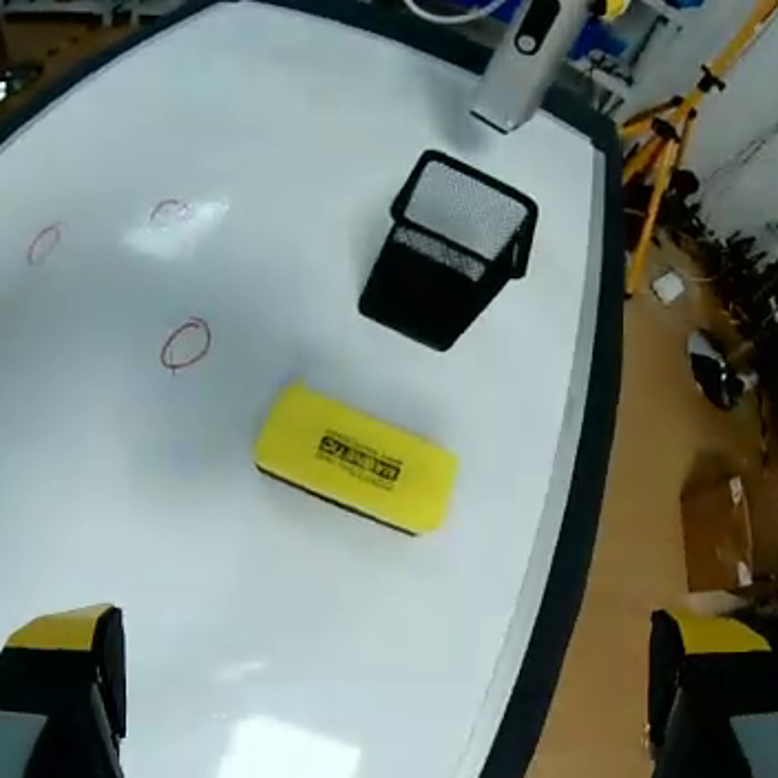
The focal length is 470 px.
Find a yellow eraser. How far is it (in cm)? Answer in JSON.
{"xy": [339, 454], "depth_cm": 25.0}
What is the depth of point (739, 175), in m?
1.69
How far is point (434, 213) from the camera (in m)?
0.28
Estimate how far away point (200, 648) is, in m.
0.21
